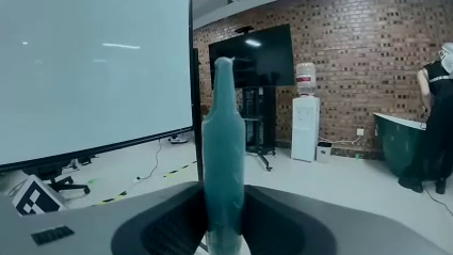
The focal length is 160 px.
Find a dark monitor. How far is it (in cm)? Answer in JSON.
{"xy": [263, 54], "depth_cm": 174.7}
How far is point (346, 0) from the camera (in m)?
1.593
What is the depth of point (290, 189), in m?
1.351
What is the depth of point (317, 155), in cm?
182.3
